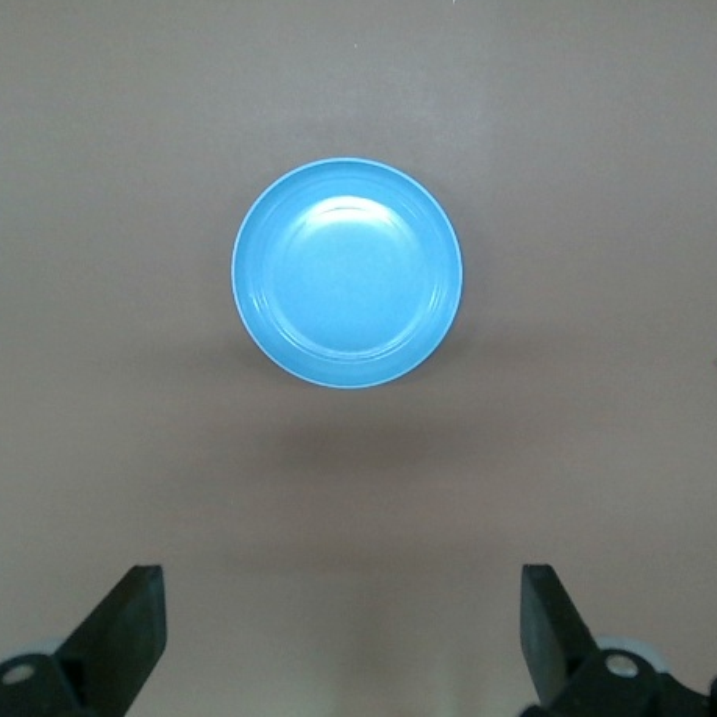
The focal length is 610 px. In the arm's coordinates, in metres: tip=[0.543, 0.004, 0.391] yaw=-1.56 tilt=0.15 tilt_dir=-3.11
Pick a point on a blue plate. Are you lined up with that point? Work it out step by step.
Blue plate: at (346, 271)
Spot straight below the gripper: (369, 313)
Gap right in the picture ≈ -0.020 m
Gap up in the picture ≈ 0.038 m
Picture right, in the arm's axes = (cos(yaw), sin(yaw)) = (cos(-1.56), sin(-1.56)) = (0.011, -1.000)
Picture up, in the arm's axes = (-sin(yaw), cos(yaw)) = (1.000, 0.011)
Move = gap right * picture right + gap up * picture up = -0.020 * (0.011, -1.000) + 0.038 * (1.000, 0.011) = (0.038, 0.020) m
Target = tip + move = (0.543, 0.004) + (0.038, 0.020) = (0.581, 0.024) m
Length of the move = sqrt(0.038^2 + 0.020^2) = 0.043 m
Lined up (within 0.02 m)? 0.043 >= 0.02, so no
